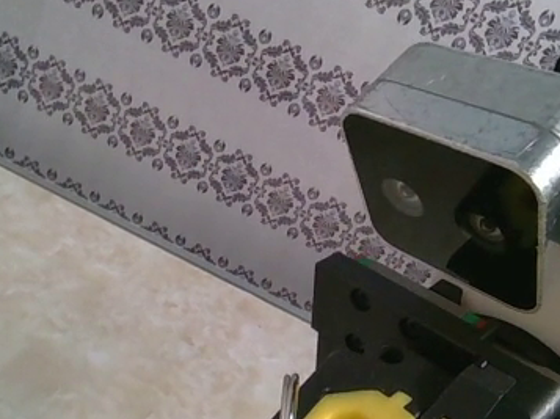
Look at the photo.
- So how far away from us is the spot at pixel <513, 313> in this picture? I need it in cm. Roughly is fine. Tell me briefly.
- Seen from the camera, the spot at pixel <513, 313> lies at a depth of 15 cm.
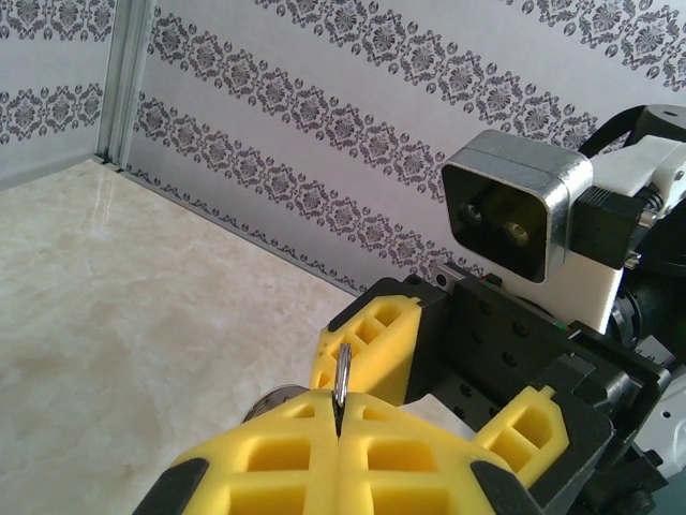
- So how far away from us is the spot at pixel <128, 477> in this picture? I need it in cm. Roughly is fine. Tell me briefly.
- Seen from the camera, the spot at pixel <128, 477> lies at a depth of 33 cm.
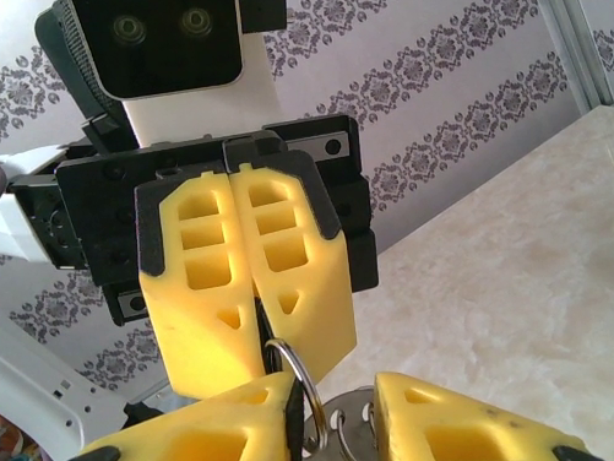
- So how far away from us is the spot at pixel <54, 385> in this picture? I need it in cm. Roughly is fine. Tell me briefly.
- Seen from the camera, the spot at pixel <54, 385> lies at a depth of 44 cm.
